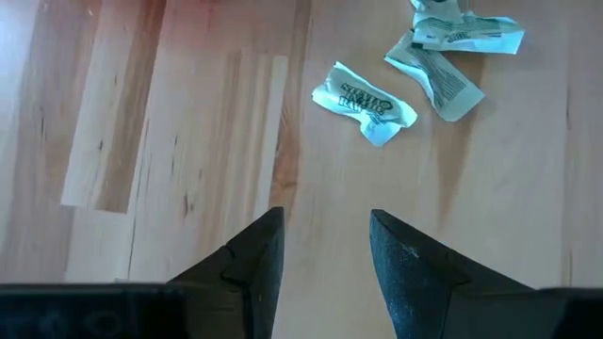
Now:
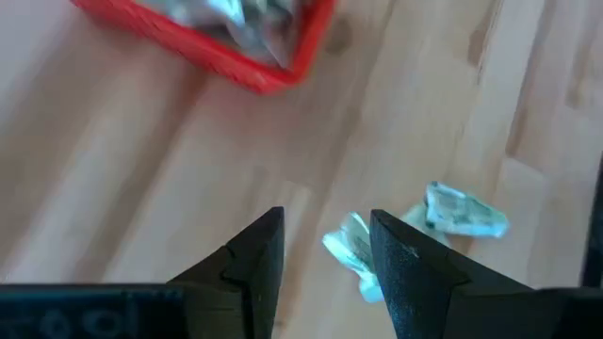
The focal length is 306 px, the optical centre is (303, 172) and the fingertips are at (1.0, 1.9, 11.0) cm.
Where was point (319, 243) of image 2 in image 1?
[308, 101]
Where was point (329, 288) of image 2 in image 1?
[329, 140]
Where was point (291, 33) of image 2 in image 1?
out of view
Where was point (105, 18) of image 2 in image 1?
out of view
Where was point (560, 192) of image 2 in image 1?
out of view
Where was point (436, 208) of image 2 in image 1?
[425, 30]
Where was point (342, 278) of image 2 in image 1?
[339, 128]
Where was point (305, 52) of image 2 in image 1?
out of view
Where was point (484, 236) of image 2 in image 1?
[495, 53]
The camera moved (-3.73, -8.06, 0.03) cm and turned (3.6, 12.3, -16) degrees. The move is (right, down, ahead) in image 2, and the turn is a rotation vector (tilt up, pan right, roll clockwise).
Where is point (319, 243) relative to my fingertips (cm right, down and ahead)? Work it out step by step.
Match in image 1: (308, 101)
Lens distortion: small
Corrected for the turn = (308, 101) rotated by (-3.6, -12.3, 16) degrees = (260, 115)
Shift in y = 115 − 243 = -128 px
Pixels from centre = 115 − 172 = -57 px
Depth = (focal length × move down − pixels from centre × move ahead) ÷ shift = (306 × (-8.06) − (-57) × 0.03) ÷ (-128) = (-2466.36 − (-1.71)) ÷ (-128) = -2464.65 ÷ (-128) = 19.3 cm
Right of the camera = (x − centre x) × depth ÷ focal length = (319 − 303) × 19.3 ÷ 306 = 1.0 cm
Down from the camera = (y − centre y) × depth ÷ focal length = (243 − 172) × 19.3 ÷ 306 = 4.5 cm
Offset = (right, down, depth) − fingertips = (1.0, 4.5, 19.3) − (1.0, 1.9, 11.0) = (0.0, 2.6, 8.3) cm
Between the fingers? no
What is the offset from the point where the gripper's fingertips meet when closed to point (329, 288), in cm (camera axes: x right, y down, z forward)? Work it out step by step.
Match in image 1: (329, 140)
Lens distortion: small
Corrected for the turn = (329, 140) rotated by (-3.6, -12.3, 16) degrees = (269, 158)
Shift in y = 158 − 288 = -130 px
Pixels from centre = 158 − 172 = -14 px
Depth = (focal length × move down − pixels from centre × move ahead) ÷ shift = (306 × (-8.06) − (-14) × 0.03) ÷ (-130) = (-2466.36 − (-0.42)) ÷ (-130) = -2465.94 ÷ (-130) = 19.0 cm
Right of the camera = (x − centre x) × depth ÷ focal length = (329 − 303) × 19.0 ÷ 306 = 1.6 cm
Down from the camera = (y − centre y) × depth ÷ focal length = (288 − 172) × 19.0 ÷ 306 = 7.2 cm
Offset = (right, down, depth) − fingertips = (1.6, 7.2, 19.0) − (1.0, 1.9, 11.0) = (0.6, 5.3, 8.0) cm
Between the fingers? no
